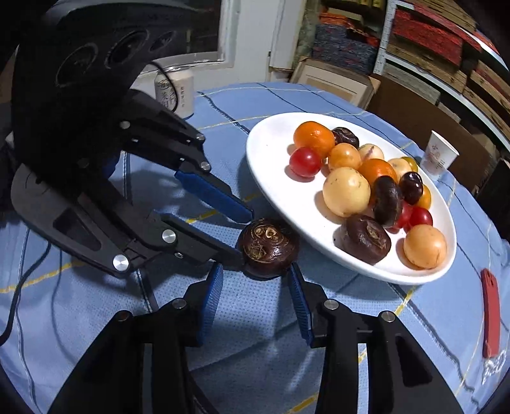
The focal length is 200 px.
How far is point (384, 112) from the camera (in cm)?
87.7
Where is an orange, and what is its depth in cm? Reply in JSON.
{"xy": [310, 134], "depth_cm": 18.6}
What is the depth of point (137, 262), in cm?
7.6
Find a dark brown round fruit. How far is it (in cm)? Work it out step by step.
Pixel: (268, 243)
Edge pixels: (239, 247), (298, 247)
Apparent size = 298 - 239 = 59 px
Physical size ~ 3.9 cm
Depth = focal length * physical size / apparent size = 200 * 3.9 / 59 = 13.2 cm
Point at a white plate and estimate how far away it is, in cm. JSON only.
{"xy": [296, 197], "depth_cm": 17.0}
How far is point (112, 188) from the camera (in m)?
0.078
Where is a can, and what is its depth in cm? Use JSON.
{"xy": [181, 76], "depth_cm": 22.1}
